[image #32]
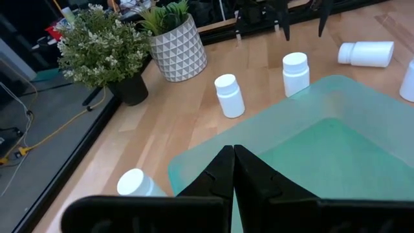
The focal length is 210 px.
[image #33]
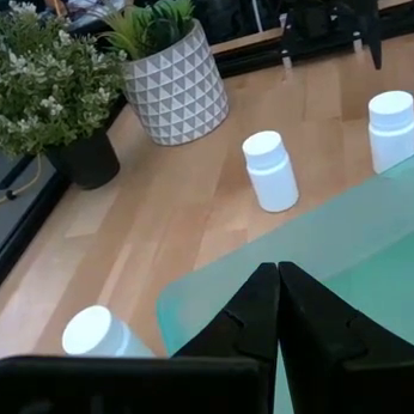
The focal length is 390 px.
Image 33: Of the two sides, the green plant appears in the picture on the left.
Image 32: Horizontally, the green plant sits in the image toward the left.
